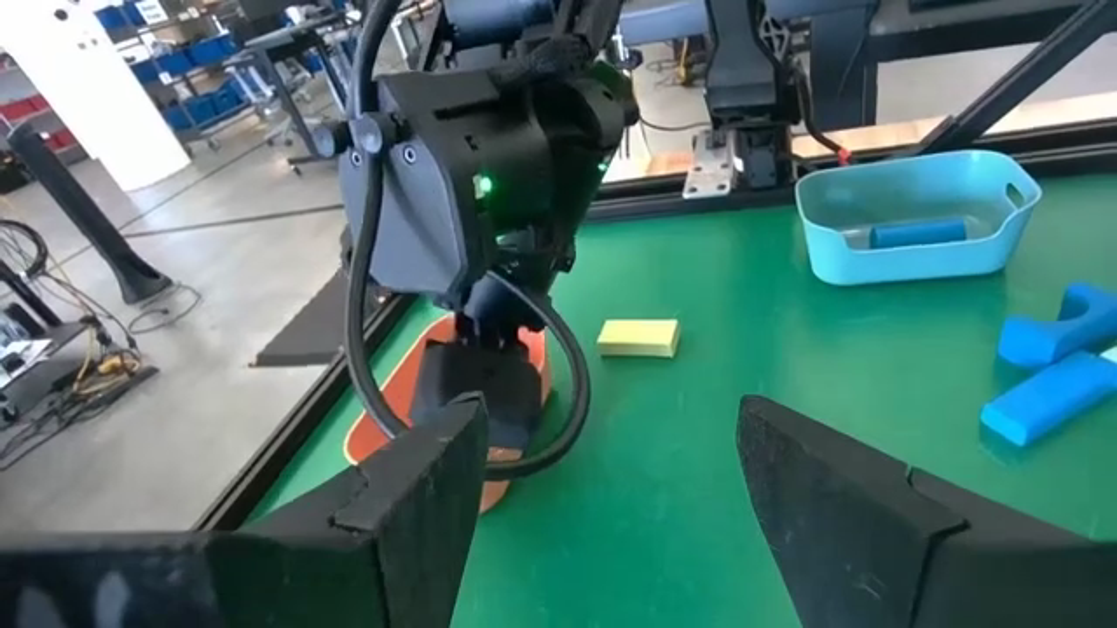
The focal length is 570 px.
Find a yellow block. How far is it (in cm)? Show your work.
Pixel: (630, 337)
Endpoints: (599, 338), (678, 338)
Size in the image = 678 - 599 = 79 px
Real size ~ 6.3 cm
Distance from the camera = focal length * real size / size in the image = 570 * 6.3 / 79 = 45.5 cm
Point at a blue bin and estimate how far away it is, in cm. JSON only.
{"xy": [920, 217], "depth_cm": 49.1}
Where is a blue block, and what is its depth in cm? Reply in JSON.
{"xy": [1072, 384], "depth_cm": 31.2}
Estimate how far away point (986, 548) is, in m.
0.054
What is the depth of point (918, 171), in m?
0.478
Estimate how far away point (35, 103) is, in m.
4.340
